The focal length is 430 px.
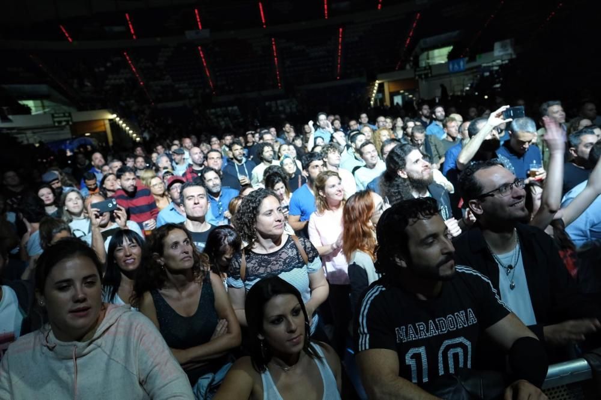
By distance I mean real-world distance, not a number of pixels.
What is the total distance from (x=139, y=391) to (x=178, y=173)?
22.6 ft

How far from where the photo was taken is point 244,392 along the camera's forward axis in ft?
5.62

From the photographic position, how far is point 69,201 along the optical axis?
449cm

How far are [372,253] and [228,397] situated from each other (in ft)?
4.94

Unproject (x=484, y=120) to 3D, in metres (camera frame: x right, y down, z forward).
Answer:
(1.98, -0.85, 4.57)

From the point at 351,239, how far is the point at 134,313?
5.53 ft

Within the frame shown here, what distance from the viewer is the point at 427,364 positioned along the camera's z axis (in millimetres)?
1560

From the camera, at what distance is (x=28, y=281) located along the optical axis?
2.57 meters

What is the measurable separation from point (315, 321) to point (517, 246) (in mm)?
1336

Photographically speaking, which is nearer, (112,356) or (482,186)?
(112,356)

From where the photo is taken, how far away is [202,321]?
2395 millimetres

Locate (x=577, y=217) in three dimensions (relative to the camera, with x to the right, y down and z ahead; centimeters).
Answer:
(162, 10, 250)

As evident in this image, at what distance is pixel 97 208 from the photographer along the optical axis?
3.98m

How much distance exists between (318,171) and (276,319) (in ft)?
9.87

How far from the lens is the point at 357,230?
9.90ft

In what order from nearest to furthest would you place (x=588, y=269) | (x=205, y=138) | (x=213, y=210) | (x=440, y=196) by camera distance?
(x=588, y=269)
(x=440, y=196)
(x=213, y=210)
(x=205, y=138)

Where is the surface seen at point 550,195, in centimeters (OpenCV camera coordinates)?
(135, -2, 230)

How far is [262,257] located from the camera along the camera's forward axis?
116 inches

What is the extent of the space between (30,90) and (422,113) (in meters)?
18.3

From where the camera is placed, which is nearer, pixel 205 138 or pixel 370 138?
pixel 370 138

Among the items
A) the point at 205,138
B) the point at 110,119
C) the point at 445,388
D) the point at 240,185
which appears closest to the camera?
the point at 445,388

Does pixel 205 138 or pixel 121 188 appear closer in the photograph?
pixel 121 188

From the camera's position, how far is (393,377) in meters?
1.45
